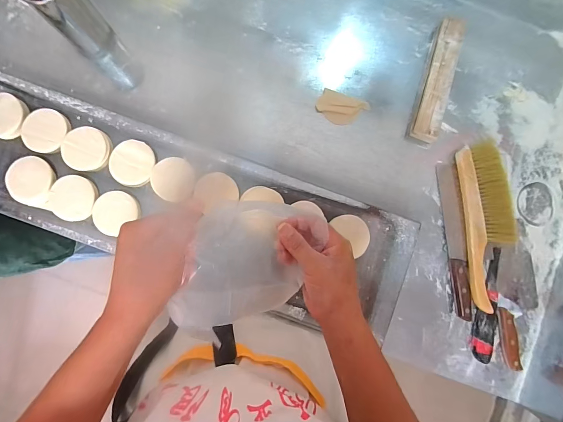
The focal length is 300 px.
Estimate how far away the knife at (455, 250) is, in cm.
62.1
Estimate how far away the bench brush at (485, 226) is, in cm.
61.4
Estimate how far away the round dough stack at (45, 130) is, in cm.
59.6
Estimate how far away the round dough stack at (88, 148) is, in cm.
59.3
